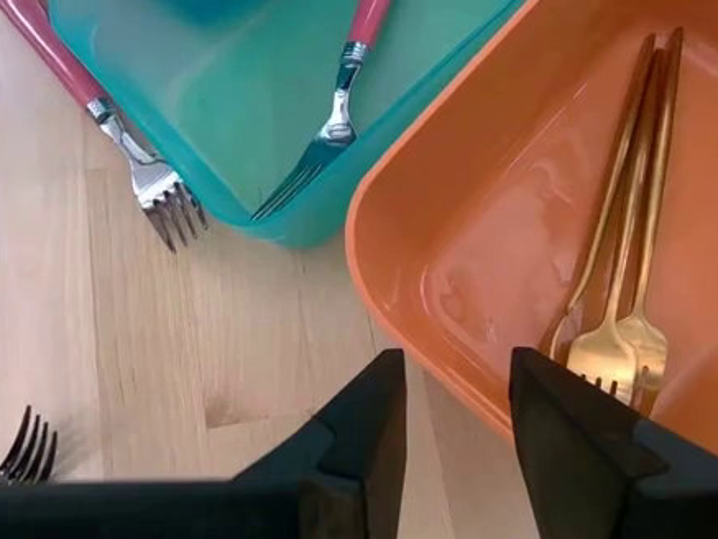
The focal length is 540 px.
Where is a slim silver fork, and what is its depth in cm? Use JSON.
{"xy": [25, 469], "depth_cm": 22.2}
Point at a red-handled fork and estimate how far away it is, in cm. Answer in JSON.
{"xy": [170, 204], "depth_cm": 24.4}
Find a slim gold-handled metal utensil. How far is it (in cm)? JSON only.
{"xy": [641, 334], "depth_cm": 20.0}
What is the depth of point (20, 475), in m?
0.22
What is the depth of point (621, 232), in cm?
22.0
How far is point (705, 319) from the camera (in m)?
0.22
